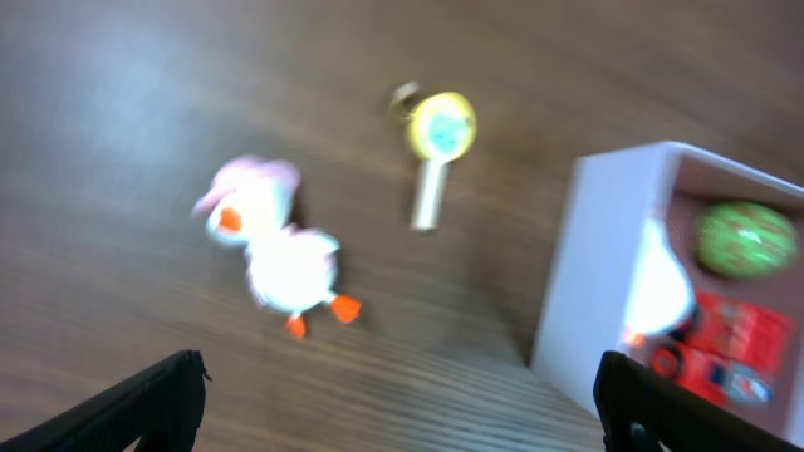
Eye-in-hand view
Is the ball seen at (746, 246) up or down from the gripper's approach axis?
It's down in the gripper's frame.
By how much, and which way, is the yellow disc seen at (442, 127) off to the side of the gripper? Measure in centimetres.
I'd say 2.9 centimetres right.
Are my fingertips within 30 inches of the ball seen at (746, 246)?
Yep
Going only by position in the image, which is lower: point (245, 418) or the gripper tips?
Point (245, 418) is lower in the image.
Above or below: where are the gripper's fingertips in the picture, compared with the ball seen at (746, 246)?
In the picture, the gripper's fingertips are below the ball seen at (746, 246).
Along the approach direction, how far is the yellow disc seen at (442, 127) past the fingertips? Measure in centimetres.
The yellow disc seen at (442, 127): 23.5 centimetres.
